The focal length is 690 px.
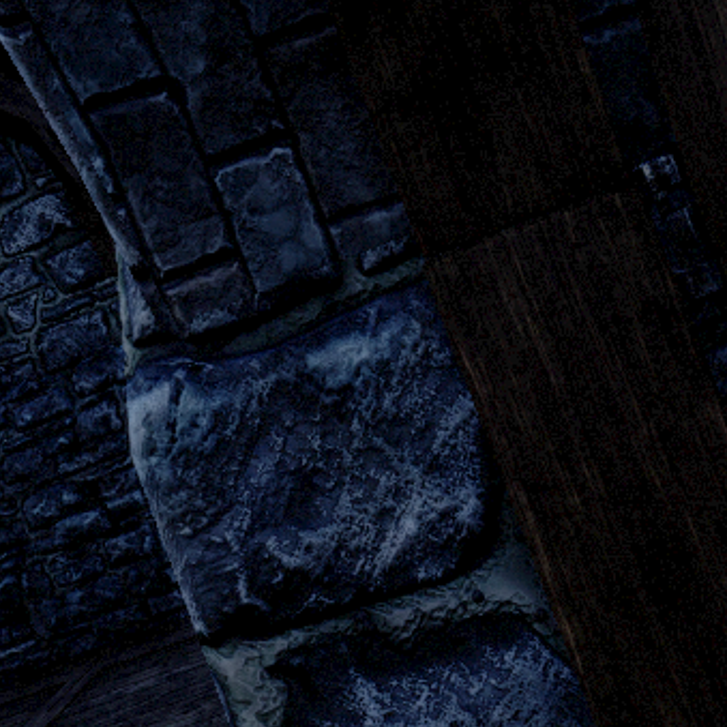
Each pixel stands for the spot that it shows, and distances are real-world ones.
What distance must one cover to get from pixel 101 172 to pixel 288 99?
377 mm

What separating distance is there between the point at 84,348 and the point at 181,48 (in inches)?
300

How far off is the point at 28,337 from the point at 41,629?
3230 millimetres

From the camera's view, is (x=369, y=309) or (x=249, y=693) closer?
(x=369, y=309)

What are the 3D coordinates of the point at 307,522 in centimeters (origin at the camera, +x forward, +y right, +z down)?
(134, -10, 29)

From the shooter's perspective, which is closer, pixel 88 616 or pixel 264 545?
pixel 264 545

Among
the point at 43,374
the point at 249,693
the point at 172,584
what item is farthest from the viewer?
the point at 43,374

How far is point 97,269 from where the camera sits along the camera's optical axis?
813 centimetres

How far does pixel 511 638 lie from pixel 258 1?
1238mm

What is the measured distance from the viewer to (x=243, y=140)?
125 centimetres

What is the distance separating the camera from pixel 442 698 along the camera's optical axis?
134cm

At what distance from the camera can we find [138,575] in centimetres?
785

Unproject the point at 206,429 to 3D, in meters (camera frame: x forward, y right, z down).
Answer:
(1.35, -0.30, 0.12)

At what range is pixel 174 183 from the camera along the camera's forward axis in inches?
50.4

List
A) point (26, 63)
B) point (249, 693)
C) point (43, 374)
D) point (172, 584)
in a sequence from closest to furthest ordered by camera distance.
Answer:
point (26, 63) → point (249, 693) → point (172, 584) → point (43, 374)

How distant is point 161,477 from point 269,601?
0.32 meters

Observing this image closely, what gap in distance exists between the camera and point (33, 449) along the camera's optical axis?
8027mm

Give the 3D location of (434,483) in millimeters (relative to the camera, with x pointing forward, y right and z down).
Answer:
(1303, 134, 218)

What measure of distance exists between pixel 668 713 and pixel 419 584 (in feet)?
1.63

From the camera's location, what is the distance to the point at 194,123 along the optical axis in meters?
1.25

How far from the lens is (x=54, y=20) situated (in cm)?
116

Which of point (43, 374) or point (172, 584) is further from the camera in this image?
point (43, 374)

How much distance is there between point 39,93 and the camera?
1.23 m
